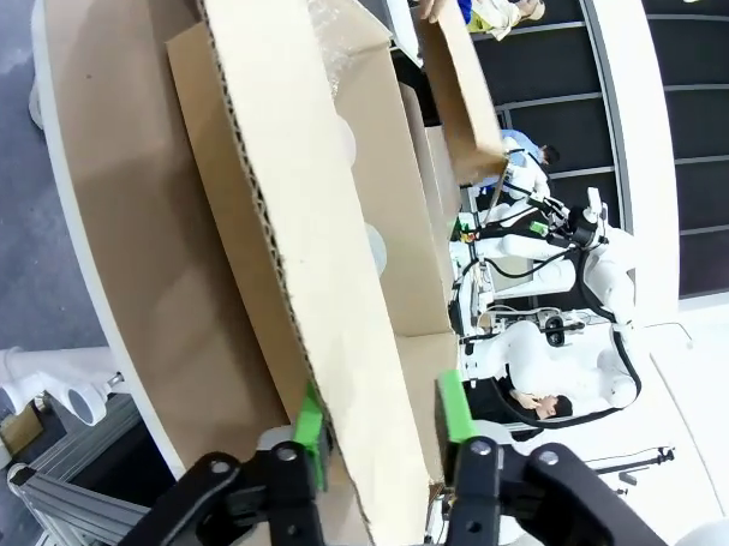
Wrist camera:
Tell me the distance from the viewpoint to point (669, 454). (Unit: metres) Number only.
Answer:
0.79
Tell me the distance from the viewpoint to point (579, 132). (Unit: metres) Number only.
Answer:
4.38
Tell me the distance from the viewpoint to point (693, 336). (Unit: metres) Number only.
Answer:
4.11
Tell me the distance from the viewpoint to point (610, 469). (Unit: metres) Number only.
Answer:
0.90
